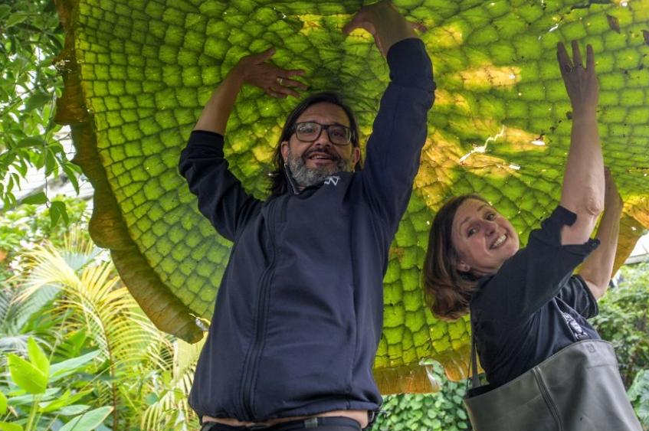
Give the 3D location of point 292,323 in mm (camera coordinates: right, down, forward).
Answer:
(-41, 138, 913)

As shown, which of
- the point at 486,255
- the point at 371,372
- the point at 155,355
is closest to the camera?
the point at 371,372

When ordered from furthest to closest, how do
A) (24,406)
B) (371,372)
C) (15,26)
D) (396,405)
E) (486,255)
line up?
(396,405) → (24,406) → (15,26) → (486,255) → (371,372)

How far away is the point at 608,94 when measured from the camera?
3.34ft

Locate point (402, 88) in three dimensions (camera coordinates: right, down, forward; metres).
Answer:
(0.11, -0.18, 0.97)

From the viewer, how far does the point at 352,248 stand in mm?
1009

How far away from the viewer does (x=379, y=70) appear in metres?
1.16

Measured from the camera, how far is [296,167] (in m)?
1.12

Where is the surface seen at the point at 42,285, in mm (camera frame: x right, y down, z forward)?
(-1740, 429, 4480)

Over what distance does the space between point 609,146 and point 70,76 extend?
834 mm

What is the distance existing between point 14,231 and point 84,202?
104cm

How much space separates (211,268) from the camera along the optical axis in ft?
4.23

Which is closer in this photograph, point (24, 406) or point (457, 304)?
point (457, 304)

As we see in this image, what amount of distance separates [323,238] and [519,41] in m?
0.40

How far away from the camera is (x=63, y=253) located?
561cm

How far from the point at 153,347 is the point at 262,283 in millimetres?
3964

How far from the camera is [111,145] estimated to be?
3.73 ft

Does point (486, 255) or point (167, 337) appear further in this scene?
point (167, 337)

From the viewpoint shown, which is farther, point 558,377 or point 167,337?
point 167,337

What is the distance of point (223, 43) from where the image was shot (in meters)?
1.09

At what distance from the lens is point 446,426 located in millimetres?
6324

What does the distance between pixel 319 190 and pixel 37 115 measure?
3.47 feet

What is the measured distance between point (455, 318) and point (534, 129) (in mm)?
351
